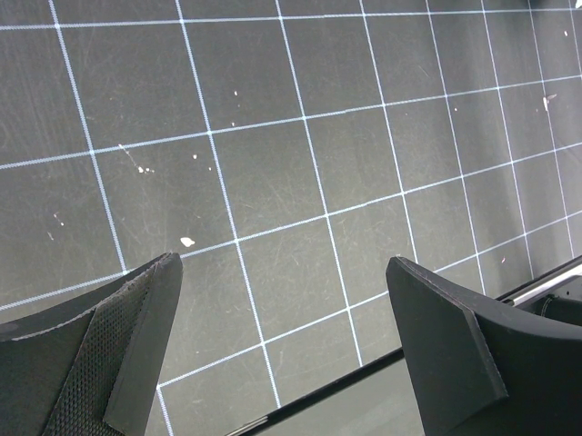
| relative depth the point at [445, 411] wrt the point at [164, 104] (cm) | -23 |
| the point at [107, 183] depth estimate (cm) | 31 |
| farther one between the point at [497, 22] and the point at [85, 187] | point at [497, 22] |
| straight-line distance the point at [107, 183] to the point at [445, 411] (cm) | 30 |
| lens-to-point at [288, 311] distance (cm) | 37 |
